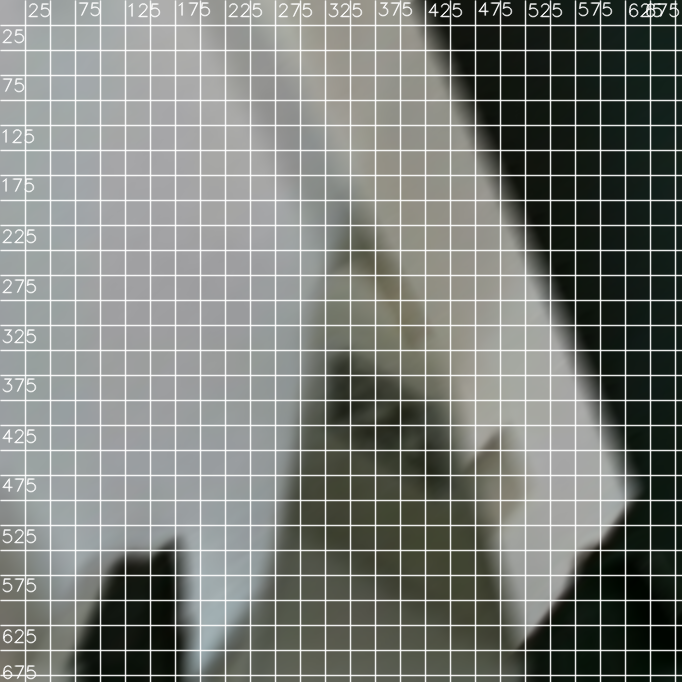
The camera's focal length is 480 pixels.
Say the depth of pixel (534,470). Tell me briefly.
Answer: Estimated at 4.9 inches.
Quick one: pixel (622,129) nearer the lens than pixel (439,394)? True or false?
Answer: false
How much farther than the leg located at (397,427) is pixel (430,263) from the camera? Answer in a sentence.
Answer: That's about 1.0 inches.
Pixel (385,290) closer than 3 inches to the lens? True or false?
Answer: false
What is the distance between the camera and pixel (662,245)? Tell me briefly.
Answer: Somewhere near 5.6 inches.
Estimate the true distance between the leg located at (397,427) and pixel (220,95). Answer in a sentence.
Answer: I get 3.2 inches.
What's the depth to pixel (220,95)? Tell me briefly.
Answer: Around 5.4 inches.
